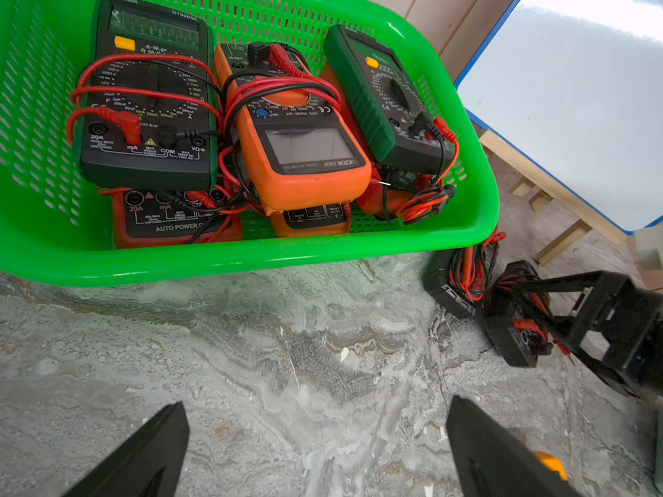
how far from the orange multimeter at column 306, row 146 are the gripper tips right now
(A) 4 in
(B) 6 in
B
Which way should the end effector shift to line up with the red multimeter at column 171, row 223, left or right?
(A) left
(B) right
A
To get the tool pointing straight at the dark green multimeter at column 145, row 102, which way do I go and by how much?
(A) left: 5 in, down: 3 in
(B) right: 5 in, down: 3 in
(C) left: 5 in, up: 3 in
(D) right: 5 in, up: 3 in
C
